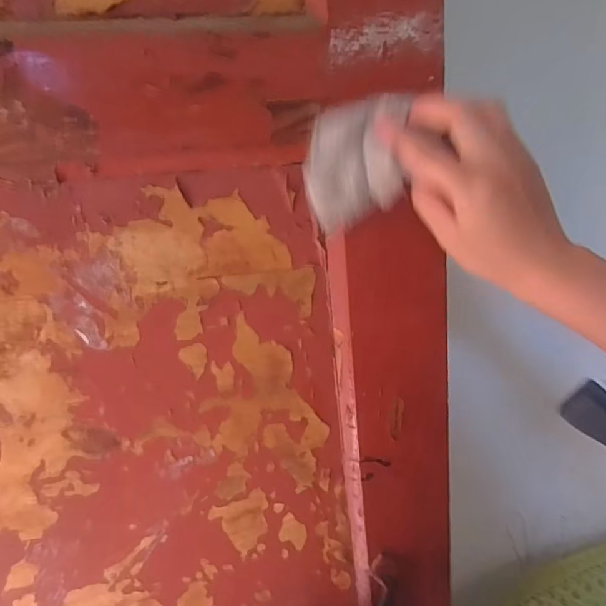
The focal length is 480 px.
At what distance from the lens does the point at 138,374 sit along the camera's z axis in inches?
13.66

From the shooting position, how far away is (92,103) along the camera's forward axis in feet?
0.985

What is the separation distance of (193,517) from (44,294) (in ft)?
0.660

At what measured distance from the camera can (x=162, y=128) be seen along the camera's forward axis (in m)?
0.315

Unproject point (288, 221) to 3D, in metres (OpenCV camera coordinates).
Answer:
(-0.010, -0.055, 0.346)

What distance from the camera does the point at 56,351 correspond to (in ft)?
1.096

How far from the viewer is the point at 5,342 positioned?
0.327 meters

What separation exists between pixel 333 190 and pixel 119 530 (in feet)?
1.001

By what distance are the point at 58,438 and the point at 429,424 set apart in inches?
11.18

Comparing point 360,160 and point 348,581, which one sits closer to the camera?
point 360,160

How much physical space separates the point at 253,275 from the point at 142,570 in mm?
258

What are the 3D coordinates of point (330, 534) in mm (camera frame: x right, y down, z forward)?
(24, 205, 403)

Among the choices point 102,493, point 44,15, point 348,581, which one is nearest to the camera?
point 44,15

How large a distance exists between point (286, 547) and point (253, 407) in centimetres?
13.5

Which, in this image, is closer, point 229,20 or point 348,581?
point 229,20

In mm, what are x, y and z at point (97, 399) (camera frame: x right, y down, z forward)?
(-148, 71, 345)

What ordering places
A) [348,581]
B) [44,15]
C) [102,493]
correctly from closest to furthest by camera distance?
[44,15], [102,493], [348,581]

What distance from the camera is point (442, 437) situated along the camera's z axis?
388mm

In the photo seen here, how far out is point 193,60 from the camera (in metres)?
0.307

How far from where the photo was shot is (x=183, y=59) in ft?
1.002

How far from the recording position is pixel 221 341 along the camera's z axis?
0.353 meters

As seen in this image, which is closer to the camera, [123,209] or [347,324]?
[123,209]

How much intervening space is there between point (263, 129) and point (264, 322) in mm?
131
